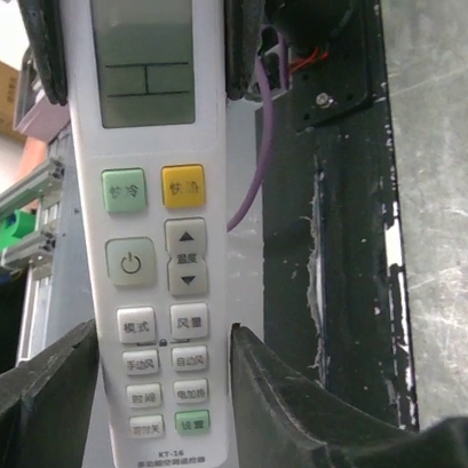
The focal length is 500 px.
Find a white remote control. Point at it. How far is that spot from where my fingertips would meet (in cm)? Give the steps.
Where the fingertips would meet: at (162, 334), depth ≈ 14.9 cm
White remote control: at (143, 45), depth ≈ 10.5 cm
Ahead = object depth - fingertip depth = 10.5 - 14.9 = -4.4 cm
Right of the fingertips ≈ -0.2 cm
Down from the fingertips ≈ -6.7 cm
Distance = √(ahead² + right² + down²) = √((-4.4)² + (-0.2)² + (-6.7)²) = 8.0 cm
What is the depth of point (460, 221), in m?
0.320
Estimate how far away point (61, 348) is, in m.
0.120
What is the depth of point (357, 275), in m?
0.364
